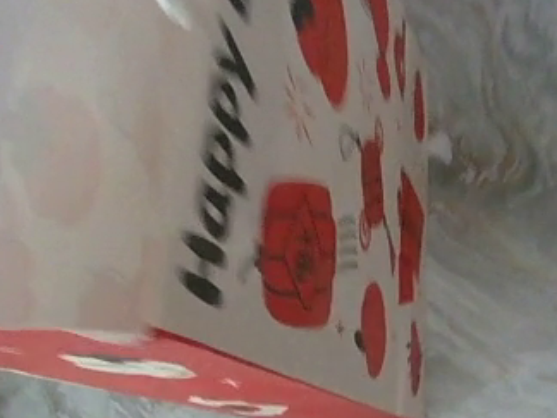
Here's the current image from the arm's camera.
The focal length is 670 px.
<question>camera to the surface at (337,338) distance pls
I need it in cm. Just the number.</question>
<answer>22</answer>
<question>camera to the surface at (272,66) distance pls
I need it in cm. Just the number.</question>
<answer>19</answer>
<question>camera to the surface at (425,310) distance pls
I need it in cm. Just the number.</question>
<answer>37</answer>
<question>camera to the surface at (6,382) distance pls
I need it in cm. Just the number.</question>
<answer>48</answer>
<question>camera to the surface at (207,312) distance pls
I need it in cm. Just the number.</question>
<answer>14</answer>
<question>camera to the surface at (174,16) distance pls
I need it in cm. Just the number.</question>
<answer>15</answer>
